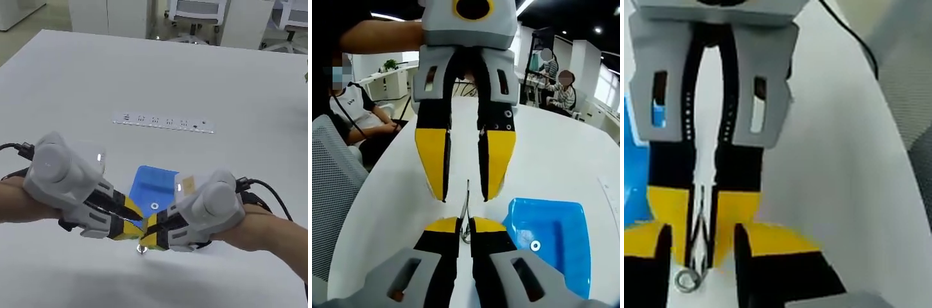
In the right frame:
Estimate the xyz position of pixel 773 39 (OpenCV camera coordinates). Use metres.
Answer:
(-0.001, -0.056, 0.147)

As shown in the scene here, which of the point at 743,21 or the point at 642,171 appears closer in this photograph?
the point at 743,21

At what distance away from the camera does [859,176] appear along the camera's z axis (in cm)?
29.9

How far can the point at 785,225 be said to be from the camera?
256 mm

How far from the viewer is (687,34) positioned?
13.8cm

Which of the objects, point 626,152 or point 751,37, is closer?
point 751,37

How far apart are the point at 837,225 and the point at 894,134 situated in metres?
0.138

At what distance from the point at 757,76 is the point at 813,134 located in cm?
18.3

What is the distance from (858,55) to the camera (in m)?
0.439

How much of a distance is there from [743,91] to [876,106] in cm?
26.2

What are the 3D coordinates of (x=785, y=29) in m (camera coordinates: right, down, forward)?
(0.005, -0.061, 0.147)

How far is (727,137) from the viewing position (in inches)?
5.95

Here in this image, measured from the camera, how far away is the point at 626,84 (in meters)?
0.327

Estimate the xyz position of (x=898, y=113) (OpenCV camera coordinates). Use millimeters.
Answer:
(176, -49, 432)

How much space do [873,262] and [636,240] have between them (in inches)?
8.11

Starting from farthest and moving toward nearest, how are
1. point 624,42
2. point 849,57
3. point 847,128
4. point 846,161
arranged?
point 849,57, point 624,42, point 847,128, point 846,161

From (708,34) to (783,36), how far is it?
4.0 centimetres

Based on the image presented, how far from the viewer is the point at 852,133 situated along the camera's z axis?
335 mm

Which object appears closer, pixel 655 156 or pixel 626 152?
pixel 655 156

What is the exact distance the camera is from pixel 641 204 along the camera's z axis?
0.238 m

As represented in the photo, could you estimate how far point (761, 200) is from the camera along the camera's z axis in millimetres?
269

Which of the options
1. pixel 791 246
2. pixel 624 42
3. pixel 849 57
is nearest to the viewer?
pixel 791 246
